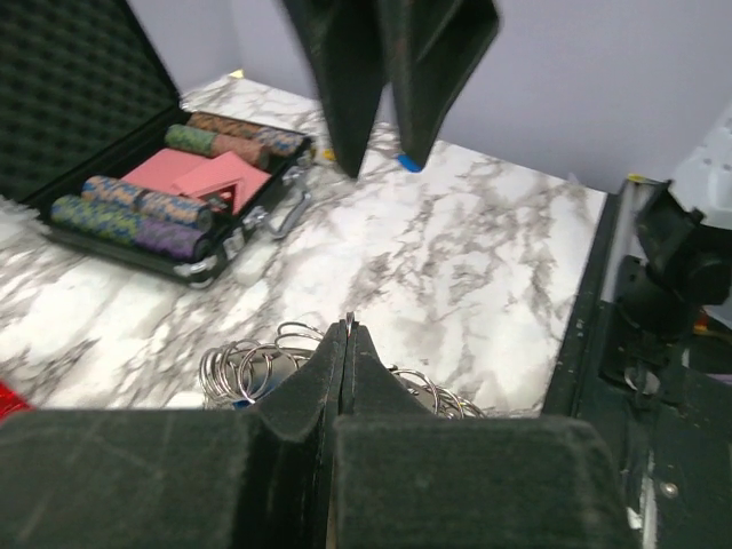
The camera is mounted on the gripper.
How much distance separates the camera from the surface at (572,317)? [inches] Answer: Around 18.5 in.
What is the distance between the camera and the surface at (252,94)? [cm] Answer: Roughly 80.5 cm from the viewpoint.
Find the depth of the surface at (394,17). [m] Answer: Around 0.150 m.
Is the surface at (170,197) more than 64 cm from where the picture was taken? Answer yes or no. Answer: No
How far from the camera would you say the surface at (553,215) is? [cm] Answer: Roughly 59.8 cm from the viewpoint.
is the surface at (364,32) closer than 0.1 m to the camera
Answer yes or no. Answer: No
